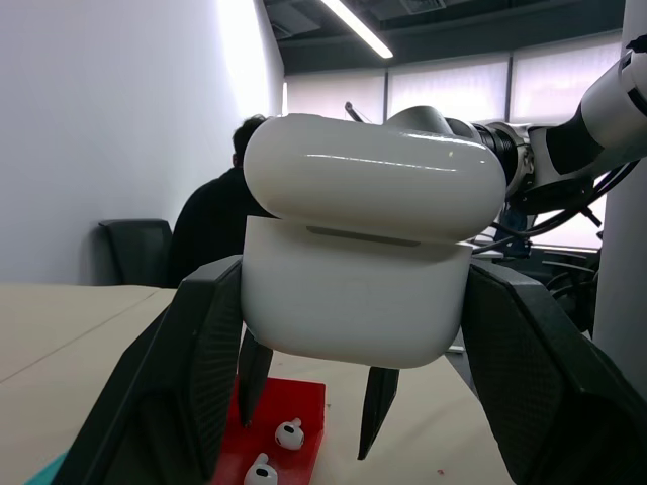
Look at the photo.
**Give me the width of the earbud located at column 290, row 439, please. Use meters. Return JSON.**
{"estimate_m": 0.017}

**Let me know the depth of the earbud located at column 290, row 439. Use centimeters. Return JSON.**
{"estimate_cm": 26.4}

